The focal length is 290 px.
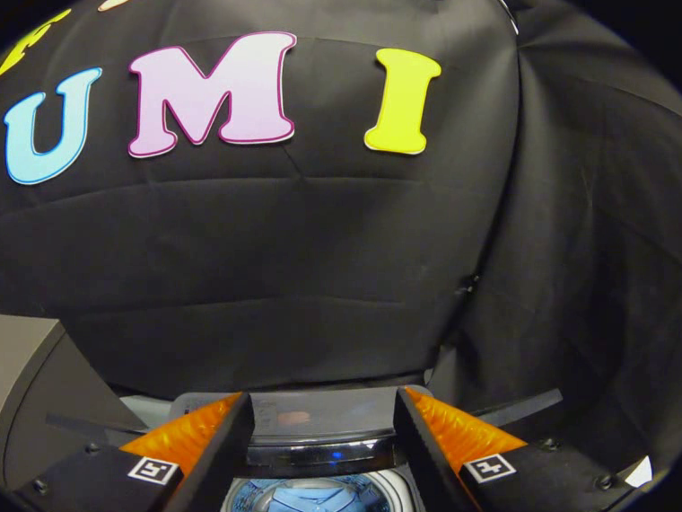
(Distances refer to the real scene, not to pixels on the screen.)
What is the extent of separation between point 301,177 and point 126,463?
0.616 metres

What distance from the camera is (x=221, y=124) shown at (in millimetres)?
506

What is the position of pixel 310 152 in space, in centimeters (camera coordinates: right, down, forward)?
(-6.2, -25.2, 58.3)

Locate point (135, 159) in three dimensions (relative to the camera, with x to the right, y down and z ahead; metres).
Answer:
(-0.423, -0.250, 0.479)

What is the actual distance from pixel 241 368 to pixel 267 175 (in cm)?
66.3

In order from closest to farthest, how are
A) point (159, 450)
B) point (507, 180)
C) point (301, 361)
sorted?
1. point (159, 450)
2. point (507, 180)
3. point (301, 361)

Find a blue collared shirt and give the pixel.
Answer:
[310, 511]

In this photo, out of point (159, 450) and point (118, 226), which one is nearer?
point (159, 450)

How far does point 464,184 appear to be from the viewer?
696 millimetres

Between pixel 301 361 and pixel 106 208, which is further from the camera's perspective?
pixel 301 361

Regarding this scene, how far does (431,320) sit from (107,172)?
101.1cm

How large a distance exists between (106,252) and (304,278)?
511 mm

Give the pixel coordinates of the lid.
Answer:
(319, 421)

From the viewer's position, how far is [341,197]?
646mm

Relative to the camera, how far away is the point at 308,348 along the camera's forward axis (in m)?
0.838

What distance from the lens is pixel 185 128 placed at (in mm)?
485

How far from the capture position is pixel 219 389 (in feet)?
2.786

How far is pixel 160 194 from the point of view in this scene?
534mm

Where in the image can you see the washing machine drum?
(405, 511)

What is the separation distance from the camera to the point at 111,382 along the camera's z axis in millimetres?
724
